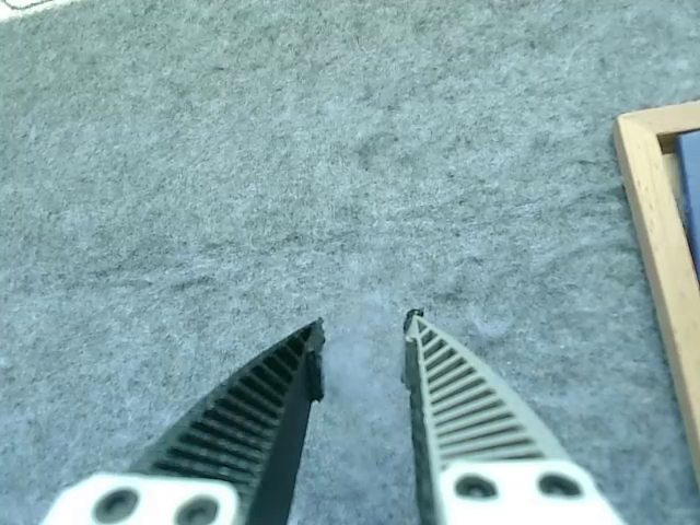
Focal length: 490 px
1. Can you see whether the spot at pixel (499, 218) or the spot at pixel (135, 85) is farther from the camera?
the spot at pixel (135, 85)
2. Depth ordering question: the spot at pixel (118, 366) in front of the spot at pixel (84, 82) relative to the camera?
yes
3. Camera distance of the spot at pixel (644, 240)? [inches]
5.6 in
4. In this picture, how far from the camera is the spot at pixel (313, 374)? [inches]
4.8 in
5. So is the spot at pixel (601, 258) further from the camera than 2 in, would you say?
yes
6. I'm wondering how far the spot at pixel (84, 82) is from the spot at pixel (313, 374). [inches]
7.9 in
7. Please compute the straight-line distance between the spot at pixel (601, 258) and the spot at pixel (118, 366). [inches]
6.6 in
